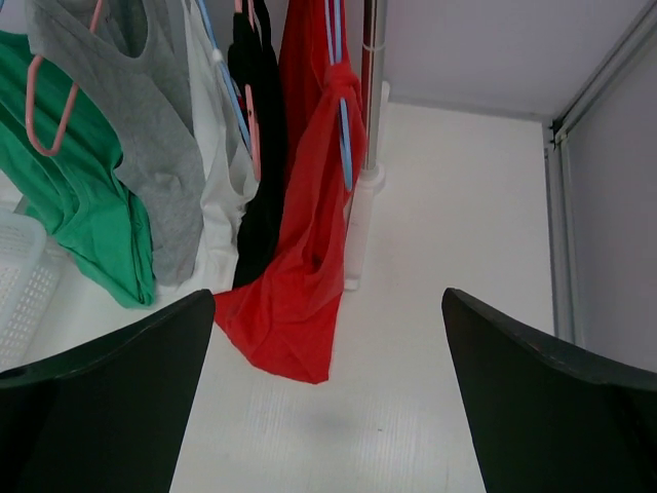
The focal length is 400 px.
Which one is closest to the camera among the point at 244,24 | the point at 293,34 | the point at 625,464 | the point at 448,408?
the point at 625,464

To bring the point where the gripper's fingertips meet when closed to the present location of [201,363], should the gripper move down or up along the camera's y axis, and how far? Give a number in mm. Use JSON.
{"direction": "down", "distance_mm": 21}

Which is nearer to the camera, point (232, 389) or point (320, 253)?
point (320, 253)

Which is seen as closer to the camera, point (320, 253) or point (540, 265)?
point (320, 253)

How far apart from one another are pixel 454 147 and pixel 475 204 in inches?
4.33

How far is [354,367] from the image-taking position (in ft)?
1.710

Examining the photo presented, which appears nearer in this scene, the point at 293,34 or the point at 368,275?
the point at 293,34

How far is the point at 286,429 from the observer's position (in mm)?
493

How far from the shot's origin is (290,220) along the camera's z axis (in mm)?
422

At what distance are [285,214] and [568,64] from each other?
521 millimetres

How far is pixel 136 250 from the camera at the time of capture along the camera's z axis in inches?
20.80

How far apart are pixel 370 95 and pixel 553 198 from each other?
38.6 cm

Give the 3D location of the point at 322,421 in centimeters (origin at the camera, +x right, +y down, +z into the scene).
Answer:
(-0.9, 21.1, 49.6)

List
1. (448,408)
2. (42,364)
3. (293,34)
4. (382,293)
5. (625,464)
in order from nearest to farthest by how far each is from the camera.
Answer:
(625,464), (42,364), (293,34), (448,408), (382,293)

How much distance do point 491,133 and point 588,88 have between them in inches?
6.30

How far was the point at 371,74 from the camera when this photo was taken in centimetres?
42.2

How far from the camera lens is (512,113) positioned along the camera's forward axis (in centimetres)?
69.7

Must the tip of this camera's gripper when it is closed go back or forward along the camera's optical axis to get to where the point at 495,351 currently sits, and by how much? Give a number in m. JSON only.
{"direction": "back", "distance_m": 0.046}

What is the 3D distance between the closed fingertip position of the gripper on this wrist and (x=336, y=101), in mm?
158

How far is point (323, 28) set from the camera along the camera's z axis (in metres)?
0.439

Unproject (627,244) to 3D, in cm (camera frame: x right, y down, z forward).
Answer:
(39.3, -0.9, 52.3)

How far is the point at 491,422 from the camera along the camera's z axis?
10.7 cm

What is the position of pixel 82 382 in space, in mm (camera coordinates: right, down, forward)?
(-45, 24, 73)

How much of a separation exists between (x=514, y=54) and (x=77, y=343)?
75.6cm

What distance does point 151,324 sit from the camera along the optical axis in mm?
105

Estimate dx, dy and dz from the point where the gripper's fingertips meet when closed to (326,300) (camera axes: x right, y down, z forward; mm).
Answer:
(-2, 42, 344)

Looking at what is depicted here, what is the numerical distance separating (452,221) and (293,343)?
29.8cm
